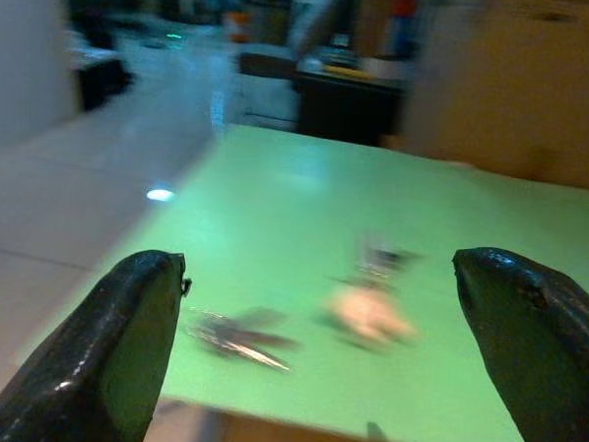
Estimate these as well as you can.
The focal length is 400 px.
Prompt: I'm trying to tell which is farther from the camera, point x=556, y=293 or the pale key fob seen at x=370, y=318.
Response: The pale key fob seen at x=370, y=318

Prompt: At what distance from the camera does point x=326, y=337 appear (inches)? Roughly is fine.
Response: Around 10 inches

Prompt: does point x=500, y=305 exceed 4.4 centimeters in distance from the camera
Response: Yes

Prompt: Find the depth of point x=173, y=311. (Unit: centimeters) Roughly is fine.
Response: Around 9 centimeters

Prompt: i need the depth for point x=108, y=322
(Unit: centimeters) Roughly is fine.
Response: Around 6 centimeters

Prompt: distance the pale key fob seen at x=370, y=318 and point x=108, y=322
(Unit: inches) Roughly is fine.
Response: Around 8 inches

